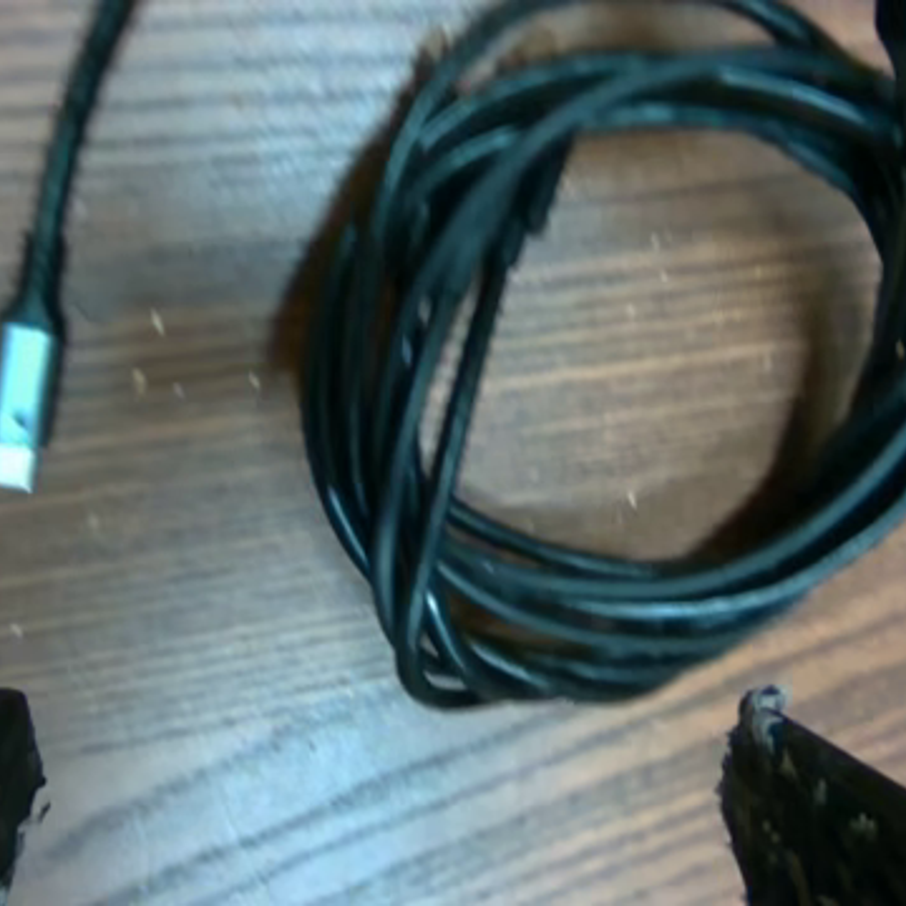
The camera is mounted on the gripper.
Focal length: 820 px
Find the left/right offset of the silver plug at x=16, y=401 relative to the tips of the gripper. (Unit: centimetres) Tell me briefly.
Roughly 6.3cm to the left.
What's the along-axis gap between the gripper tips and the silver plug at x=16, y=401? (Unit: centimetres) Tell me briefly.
Estimated 5.7cm.
